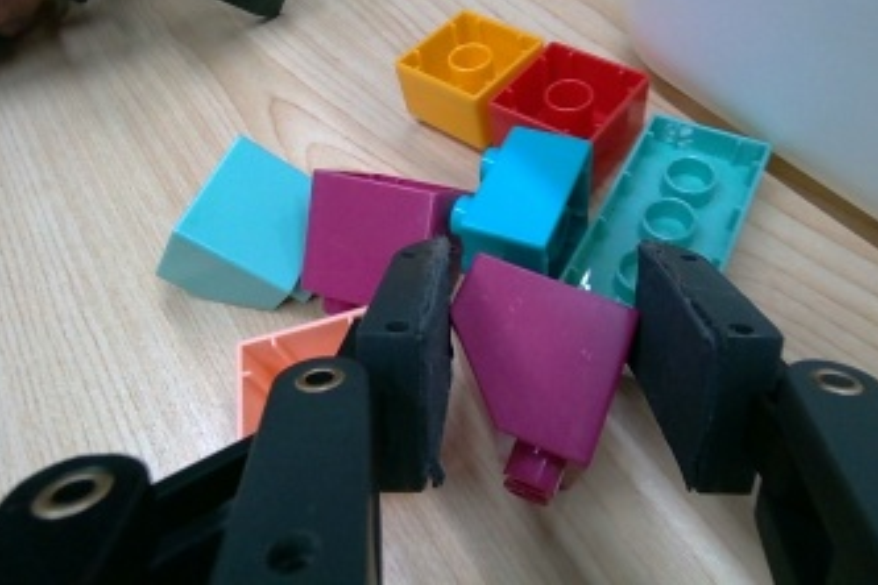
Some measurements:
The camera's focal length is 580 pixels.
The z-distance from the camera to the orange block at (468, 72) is 6.4 inches.
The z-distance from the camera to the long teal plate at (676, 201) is 5.5 inches.
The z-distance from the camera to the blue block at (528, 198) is 4.7 inches.
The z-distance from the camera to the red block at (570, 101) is 6.2 inches.
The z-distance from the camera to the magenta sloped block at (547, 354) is 3.5 inches.
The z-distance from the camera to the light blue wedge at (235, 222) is 5.3 inches.
